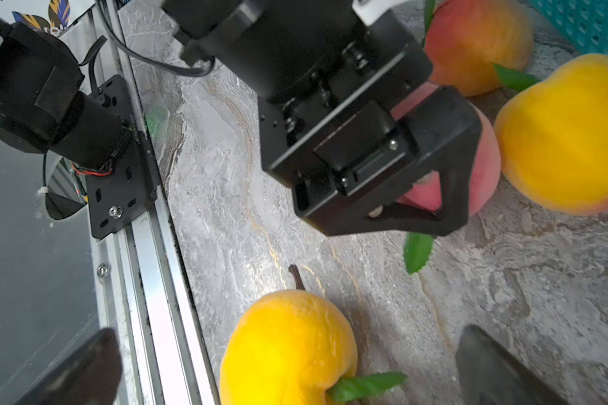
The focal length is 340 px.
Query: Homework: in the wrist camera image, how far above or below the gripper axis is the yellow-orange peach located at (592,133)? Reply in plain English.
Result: 2.3cm up.
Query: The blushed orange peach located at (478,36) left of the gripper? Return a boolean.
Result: false
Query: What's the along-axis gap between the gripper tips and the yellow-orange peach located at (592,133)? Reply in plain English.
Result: About 8.7cm along the axis.
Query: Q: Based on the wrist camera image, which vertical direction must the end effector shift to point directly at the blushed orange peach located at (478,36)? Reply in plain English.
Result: Direction: up.
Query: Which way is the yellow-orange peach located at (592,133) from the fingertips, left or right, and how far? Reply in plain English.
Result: I'd say 14.1cm to the right.
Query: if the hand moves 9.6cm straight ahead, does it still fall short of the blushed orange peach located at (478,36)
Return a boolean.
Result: true
